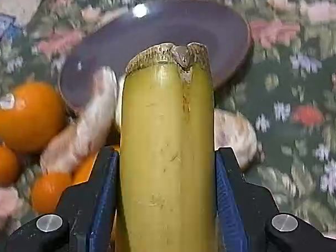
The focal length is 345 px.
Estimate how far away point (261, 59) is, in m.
0.300
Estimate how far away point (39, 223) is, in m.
0.076
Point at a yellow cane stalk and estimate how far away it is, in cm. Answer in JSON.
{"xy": [167, 185], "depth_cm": 9.8}
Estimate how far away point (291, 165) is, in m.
0.215
